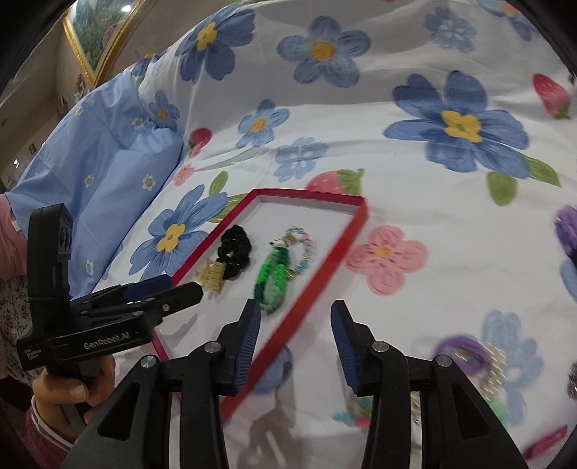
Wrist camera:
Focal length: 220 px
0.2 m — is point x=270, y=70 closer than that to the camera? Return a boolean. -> False
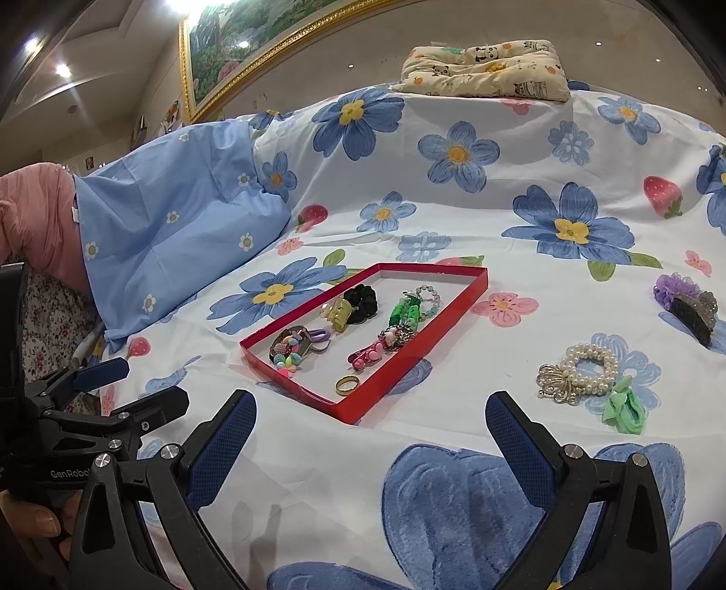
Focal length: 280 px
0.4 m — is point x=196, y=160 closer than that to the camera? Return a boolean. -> False
